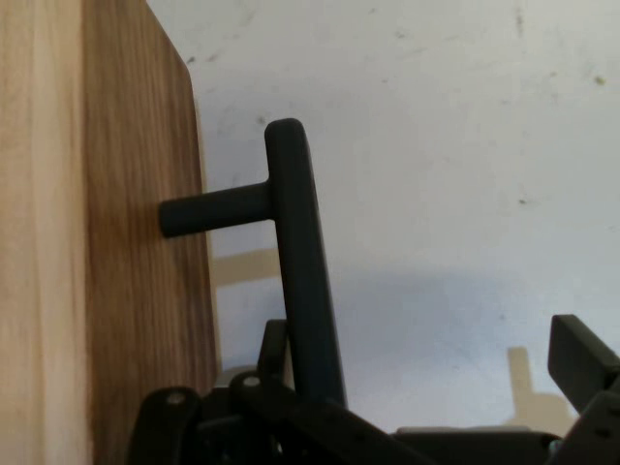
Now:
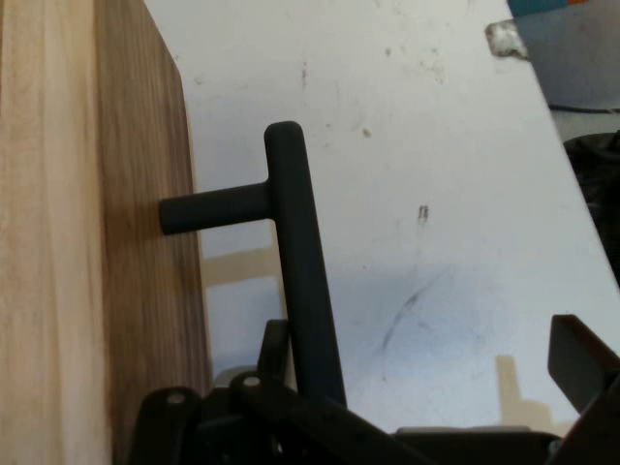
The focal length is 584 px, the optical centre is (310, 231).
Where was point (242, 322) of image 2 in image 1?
[476, 285]
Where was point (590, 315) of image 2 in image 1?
out of view
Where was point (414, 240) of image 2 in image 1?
out of view
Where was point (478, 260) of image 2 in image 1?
out of view
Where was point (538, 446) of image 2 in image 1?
on the gripper
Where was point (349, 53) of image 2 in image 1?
out of view
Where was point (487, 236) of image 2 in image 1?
out of view
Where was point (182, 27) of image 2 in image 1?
out of view
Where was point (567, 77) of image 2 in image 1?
out of view
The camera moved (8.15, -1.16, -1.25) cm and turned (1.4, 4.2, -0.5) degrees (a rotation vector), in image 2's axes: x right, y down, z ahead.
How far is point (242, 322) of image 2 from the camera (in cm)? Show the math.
In image 1: (476, 285)
Lens distortion: small
Without the rotation = (476, 285) rotated by (-1.4, -4.2, 0.5) degrees = (430, 300)
Disparity in x = 430 - 242 = 188 px
Pixels from centre = 430 - 310 = 120 px
Depth = (focal length * move right - pixels from centre * move ahead) / disparity = (584 * 8.15 - 120 * (-1.25)) / 188 = (4759.6 - (-150)) / 188 = 4909.6 / 188 = 26.1 cm
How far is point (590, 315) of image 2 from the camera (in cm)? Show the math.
In image 1: out of view, so can't triangulate
Depth ≈ 24.7 cm
